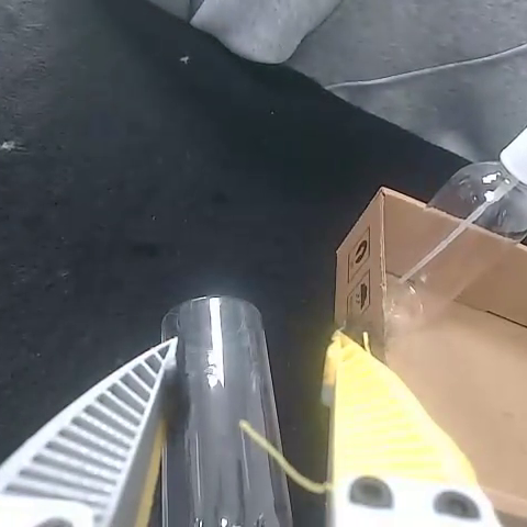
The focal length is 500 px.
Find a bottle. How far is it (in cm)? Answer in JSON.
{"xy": [483, 211], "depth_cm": 22.8}
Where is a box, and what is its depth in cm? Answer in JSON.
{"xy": [503, 370], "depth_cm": 28.9}
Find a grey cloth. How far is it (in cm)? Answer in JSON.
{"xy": [469, 109], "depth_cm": 39.7}
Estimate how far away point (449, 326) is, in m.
0.296
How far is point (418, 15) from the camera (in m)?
0.350
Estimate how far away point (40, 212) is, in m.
0.251
